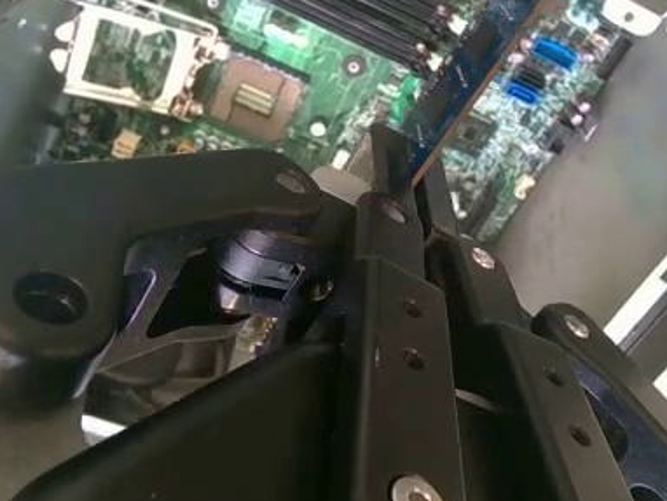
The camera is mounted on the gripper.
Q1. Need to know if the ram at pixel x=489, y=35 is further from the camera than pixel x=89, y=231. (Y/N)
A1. Y.

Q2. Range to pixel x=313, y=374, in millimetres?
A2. 84

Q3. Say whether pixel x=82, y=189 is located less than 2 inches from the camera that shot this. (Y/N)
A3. N.

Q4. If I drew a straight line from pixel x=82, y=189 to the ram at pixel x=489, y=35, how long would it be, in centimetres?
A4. 8.4

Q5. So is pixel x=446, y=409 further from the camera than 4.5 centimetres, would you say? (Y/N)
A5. Y.

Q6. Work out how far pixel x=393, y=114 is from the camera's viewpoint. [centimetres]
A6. 35.7

